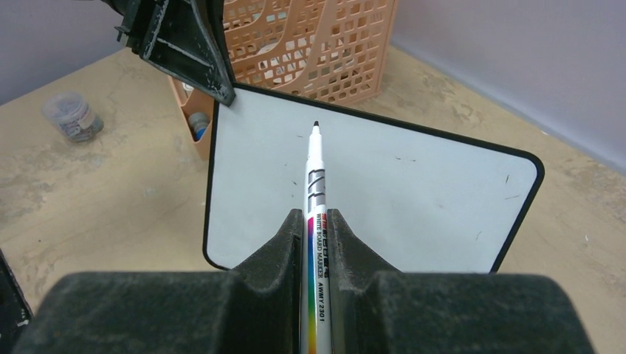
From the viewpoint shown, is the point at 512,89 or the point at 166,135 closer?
the point at 166,135

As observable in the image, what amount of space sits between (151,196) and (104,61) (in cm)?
34.8

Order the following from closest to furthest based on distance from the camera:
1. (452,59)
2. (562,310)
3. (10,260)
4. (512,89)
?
(562,310) → (10,260) → (512,89) → (452,59)

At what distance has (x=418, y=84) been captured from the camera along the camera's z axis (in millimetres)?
583

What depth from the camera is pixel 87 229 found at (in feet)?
1.402

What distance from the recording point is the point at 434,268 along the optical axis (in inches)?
12.31

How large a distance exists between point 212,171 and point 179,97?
0.810ft

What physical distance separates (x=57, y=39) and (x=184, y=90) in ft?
0.905

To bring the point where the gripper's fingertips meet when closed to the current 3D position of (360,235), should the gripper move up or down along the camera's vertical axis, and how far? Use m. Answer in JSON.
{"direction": "down", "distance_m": 0.037}

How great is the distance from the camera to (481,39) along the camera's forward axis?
1.777 feet

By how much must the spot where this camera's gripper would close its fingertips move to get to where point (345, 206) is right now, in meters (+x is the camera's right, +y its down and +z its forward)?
(0.027, 0.008, 0.160)

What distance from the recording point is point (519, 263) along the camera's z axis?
0.406 meters

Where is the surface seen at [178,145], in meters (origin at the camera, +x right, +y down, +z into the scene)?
(-0.222, -0.058, 0.504)

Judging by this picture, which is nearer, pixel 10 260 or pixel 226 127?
pixel 226 127

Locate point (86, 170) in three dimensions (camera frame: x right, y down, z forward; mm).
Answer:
(-350, -18, 478)

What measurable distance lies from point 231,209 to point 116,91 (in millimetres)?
403

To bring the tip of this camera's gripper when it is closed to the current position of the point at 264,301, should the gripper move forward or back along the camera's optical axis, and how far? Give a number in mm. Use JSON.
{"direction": "back", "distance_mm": 104}

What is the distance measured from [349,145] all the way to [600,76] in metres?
0.428

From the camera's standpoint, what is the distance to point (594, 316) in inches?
14.67

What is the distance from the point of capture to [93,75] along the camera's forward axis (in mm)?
592

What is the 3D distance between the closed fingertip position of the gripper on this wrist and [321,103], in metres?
0.162

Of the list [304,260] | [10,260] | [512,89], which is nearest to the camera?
[304,260]

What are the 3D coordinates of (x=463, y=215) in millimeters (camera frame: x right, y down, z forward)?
(131, 30, 289)

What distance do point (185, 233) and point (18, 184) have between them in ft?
0.901

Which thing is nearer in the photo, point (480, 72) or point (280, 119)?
point (280, 119)

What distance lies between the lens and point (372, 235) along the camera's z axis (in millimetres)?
313

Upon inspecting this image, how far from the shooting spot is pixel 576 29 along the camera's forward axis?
17.38 inches
